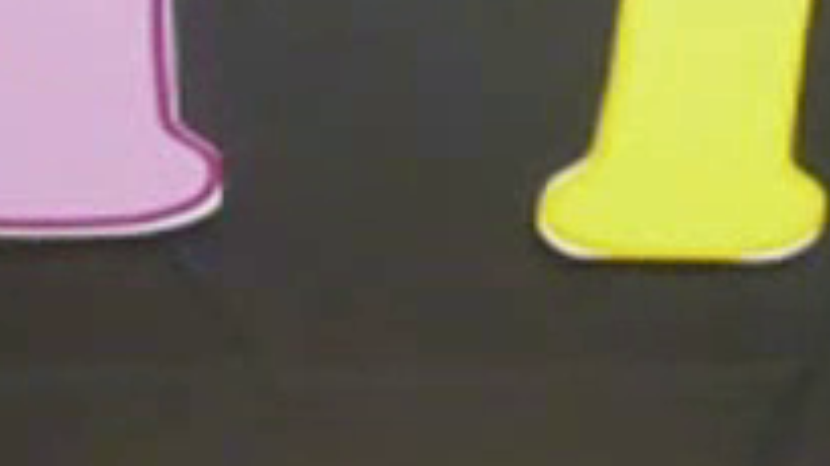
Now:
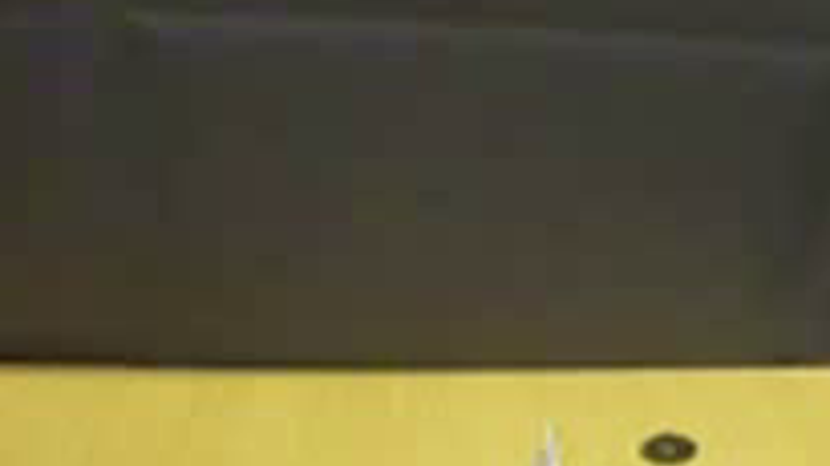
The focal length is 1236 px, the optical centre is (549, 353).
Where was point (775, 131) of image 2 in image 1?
[743, 424]
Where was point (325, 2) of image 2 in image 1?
[417, 352]
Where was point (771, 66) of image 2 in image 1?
[740, 378]
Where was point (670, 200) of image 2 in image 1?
out of view
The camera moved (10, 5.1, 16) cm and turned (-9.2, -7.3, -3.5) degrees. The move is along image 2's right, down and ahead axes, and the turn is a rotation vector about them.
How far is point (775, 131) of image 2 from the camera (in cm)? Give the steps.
Same point in image 1: (743, 424)
Lens distortion: too large to triangulate
Depth by eye ~ 50.3 cm
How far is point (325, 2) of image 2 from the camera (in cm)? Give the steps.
Same point in image 1: (417, 352)
Lens distortion: too large to triangulate
Depth by eye ~ 44.3 cm
